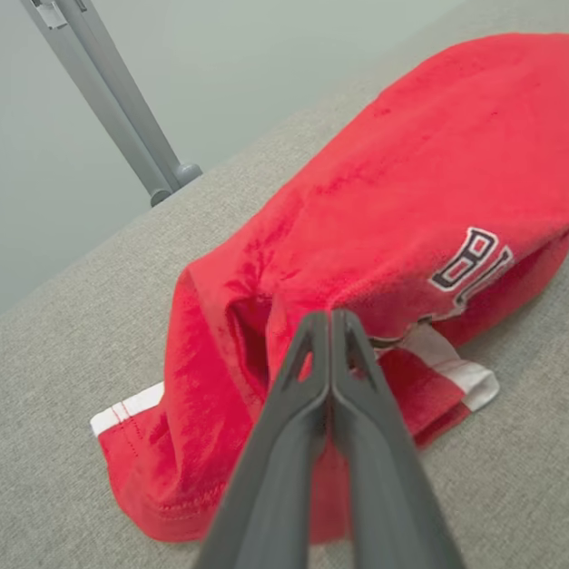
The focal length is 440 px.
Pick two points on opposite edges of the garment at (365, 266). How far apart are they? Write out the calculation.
True size: about 12.2 cm
Edge pixels: (289, 181), (487, 401)
Size in the image = sqrt((487 - 289)^2 + (401 - 181)^2) = 296 px
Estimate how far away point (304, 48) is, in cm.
71.0
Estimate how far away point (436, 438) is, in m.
0.18
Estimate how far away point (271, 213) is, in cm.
17.3
